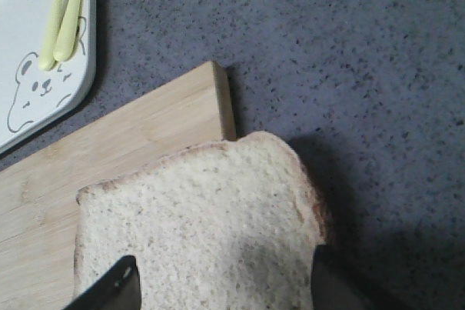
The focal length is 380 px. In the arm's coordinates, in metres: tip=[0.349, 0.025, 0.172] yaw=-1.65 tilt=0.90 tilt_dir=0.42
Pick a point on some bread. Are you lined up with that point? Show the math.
Bread: at (220, 222)
Going straight down, the gripper lands at: (279, 289)
Offset right in the image: about -0.024 m
Offset up in the image: about 0.029 m
Image right, in the arm's axes = (cos(yaw), sin(yaw)) = (cos(-1.65), sin(-1.65)) = (-0.079, -0.997)
Image up, in the arm's axes = (-sin(yaw), cos(yaw)) = (0.997, -0.079)
Move = offset right * image right + offset up * image up = -0.024 * (-0.079, -0.997) + 0.029 * (0.997, -0.079) = (0.031, 0.022) m
Goal = tip + move = (0.349, 0.025) + (0.031, 0.022) = (0.380, 0.047) m
Length of the move = sqrt(0.031^2 + 0.022^2) = 0.038 m
Lined up (within 0.02 m)? 0.038 >= 0.02, so no
